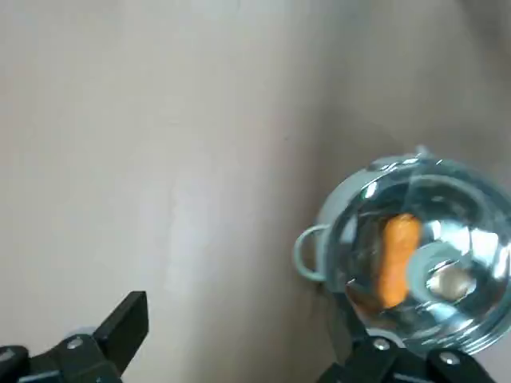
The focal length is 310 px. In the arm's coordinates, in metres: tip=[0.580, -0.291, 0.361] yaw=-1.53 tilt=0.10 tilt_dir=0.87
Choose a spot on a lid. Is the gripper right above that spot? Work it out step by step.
Lid: pixel (428, 317)
Going straight down, the gripper lands at: (272, 214)
Gap right in the image ≈ 0.218 m
Gap up in the image ≈ -0.131 m
Image right, in the arm's axes = (cos(yaw), sin(yaw)) = (cos(-1.53), sin(-1.53)) = (0.041, -0.999)
Image up, in the arm's axes = (-sin(yaw), cos(yaw)) = (0.999, 0.041)
Move = gap right × image right + gap up × image up = 0.218 × (0.041, -0.999) + (-0.131) × (0.999, 0.041) = (-0.122, -0.223) m
Target = tip + move = (0.580, -0.291) + (-0.122, -0.223) = (0.458, -0.514) m
Distance to move = √((-0.122)² + (-0.223)²) = 0.254 m
Lined up (within 0.02 m)? 0.254 ≥ 0.02, so no
